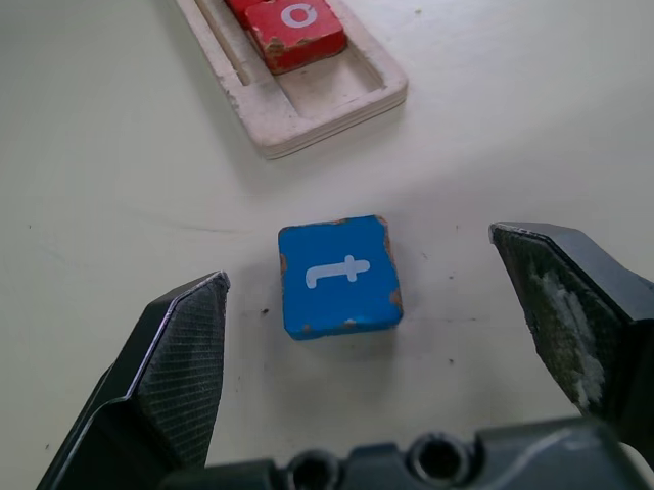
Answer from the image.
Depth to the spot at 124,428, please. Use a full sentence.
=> The range from the camera to the spot at 124,428 is 0.061 m.
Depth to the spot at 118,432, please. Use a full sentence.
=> The range from the camera to the spot at 118,432 is 0.060 m.
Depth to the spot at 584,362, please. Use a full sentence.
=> The range from the camera to the spot at 584,362 is 0.068 m.
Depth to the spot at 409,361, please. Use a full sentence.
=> The range from the camera to the spot at 409,361 is 0.107 m.
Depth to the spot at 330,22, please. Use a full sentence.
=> The range from the camera to the spot at 330,22 is 0.150 m.
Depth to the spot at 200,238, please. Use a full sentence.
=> The range from the camera to the spot at 200,238 is 0.125 m.
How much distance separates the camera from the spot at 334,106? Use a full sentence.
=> The camera is separated from the spot at 334,106 by 0.140 m.
